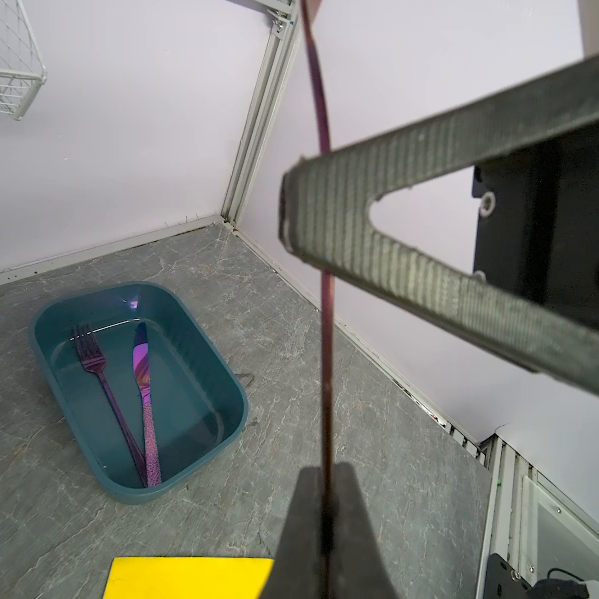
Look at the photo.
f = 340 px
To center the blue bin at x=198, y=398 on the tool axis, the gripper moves 15.7 cm left and 22.8 cm down.
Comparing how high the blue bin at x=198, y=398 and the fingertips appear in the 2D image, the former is higher.
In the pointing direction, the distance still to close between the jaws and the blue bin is 28.5 cm.
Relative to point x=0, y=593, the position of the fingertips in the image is higher.
